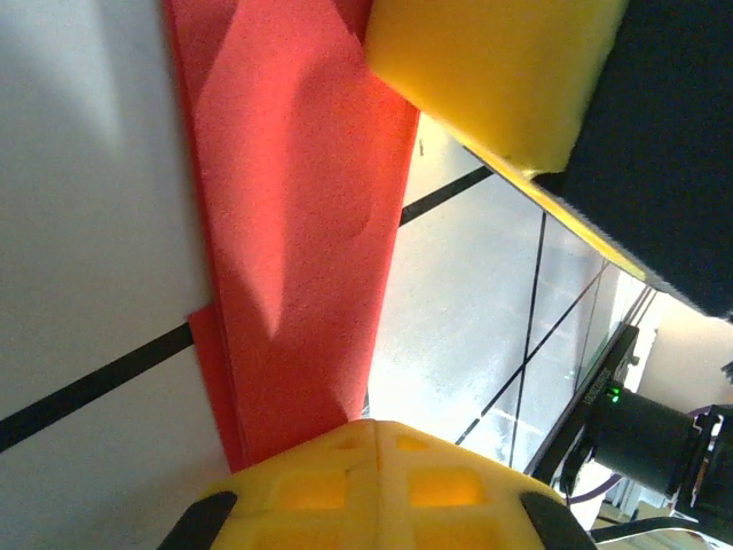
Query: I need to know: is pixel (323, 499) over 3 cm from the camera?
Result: Yes
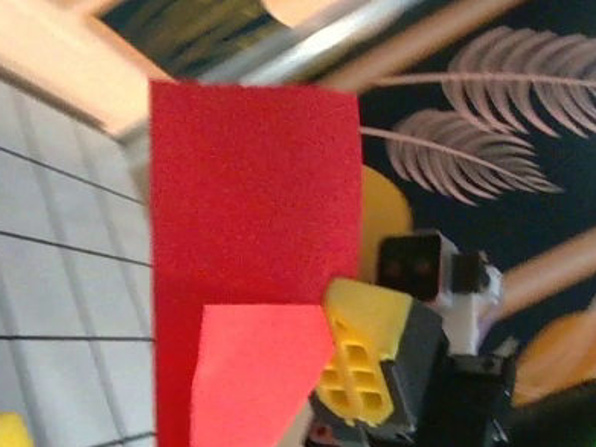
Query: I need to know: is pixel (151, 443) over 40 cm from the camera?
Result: Yes
